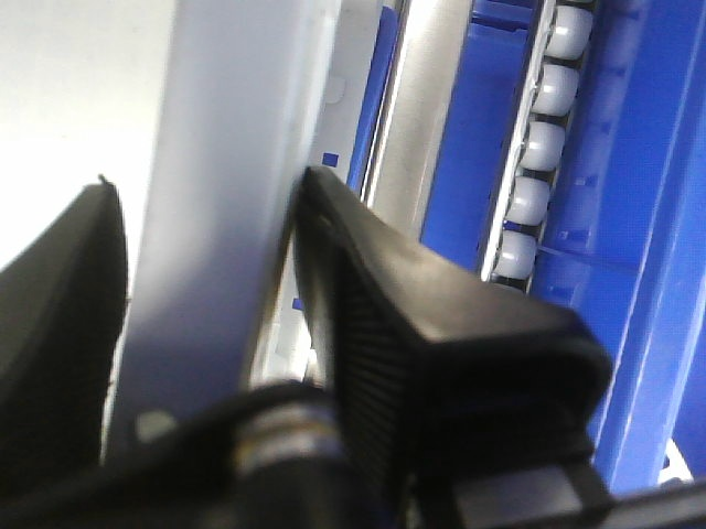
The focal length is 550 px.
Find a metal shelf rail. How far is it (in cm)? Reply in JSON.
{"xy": [414, 122], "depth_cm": 27.2}
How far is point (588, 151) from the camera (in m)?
0.292
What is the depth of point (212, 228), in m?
0.093
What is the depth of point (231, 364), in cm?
9.1
